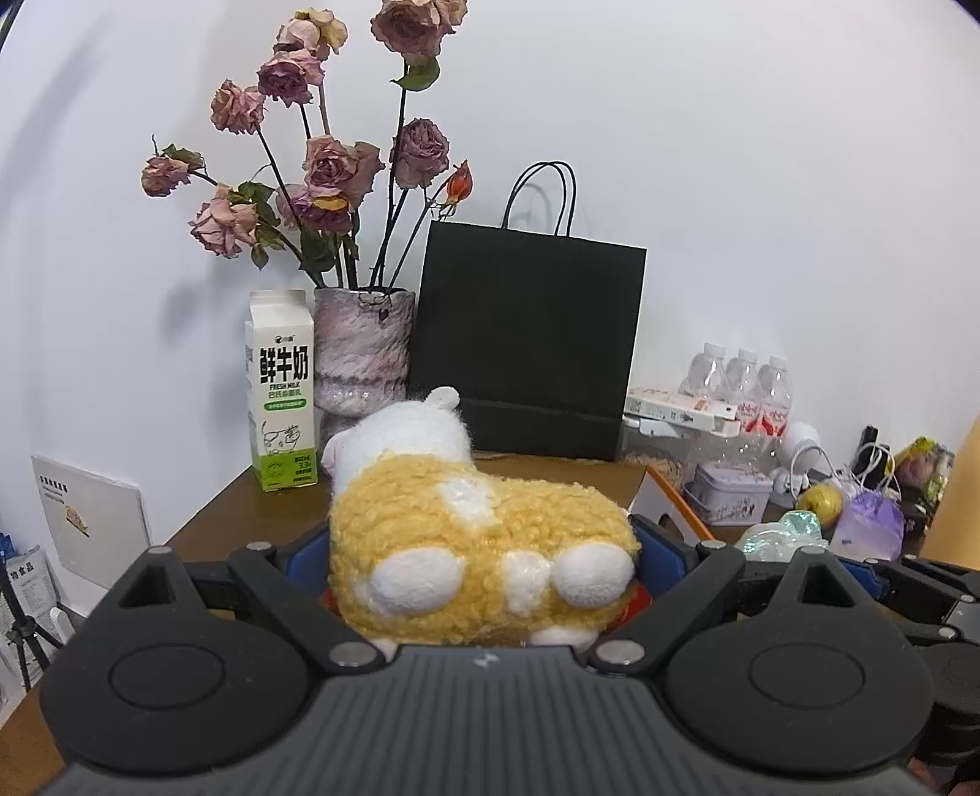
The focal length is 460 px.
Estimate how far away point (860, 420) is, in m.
0.64
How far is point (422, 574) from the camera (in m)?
0.09
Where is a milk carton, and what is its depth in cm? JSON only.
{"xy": [280, 324], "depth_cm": 45.8}
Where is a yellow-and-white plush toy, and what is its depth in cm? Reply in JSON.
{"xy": [444, 551], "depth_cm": 9.6}
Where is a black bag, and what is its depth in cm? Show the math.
Location: (525, 321)
Opposite edges: (419, 291), (636, 322)
Span in pixels = sqrt((636 - 419)^2 + (322 - 291)^2) = 219 px
Physical span: about 24.5 cm
Distance from the camera = focal length * physical span / span in pixels = 460 * 24.5 / 219 = 51.5 cm
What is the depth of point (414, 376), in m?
0.52
